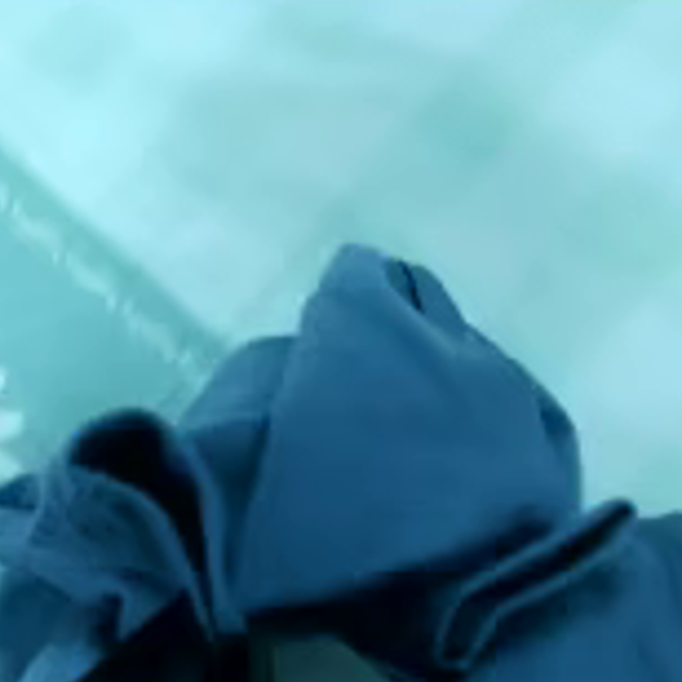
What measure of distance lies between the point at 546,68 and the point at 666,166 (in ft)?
0.196

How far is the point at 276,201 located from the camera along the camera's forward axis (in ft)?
1.373

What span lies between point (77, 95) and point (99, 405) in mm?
138

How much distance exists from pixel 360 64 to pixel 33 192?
5.87 inches

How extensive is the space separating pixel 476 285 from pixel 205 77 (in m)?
0.146

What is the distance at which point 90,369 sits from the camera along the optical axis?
0.418 metres

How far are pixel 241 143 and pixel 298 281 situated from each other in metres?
0.065

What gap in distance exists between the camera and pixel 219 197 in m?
0.423

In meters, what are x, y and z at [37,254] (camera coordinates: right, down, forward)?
(-0.131, -0.038, 0.430)

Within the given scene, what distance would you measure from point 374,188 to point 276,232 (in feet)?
0.139

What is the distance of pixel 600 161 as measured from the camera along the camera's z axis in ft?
1.310

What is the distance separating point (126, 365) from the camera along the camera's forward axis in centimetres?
41.6

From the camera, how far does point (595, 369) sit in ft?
1.256

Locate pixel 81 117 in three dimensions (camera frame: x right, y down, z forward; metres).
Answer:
(-0.113, -0.098, 0.441)

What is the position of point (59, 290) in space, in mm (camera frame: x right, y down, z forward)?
(-120, -22, 426)

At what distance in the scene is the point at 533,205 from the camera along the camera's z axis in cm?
40.0

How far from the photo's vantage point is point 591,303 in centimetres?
38.8

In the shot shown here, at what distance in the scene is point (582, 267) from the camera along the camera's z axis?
392mm
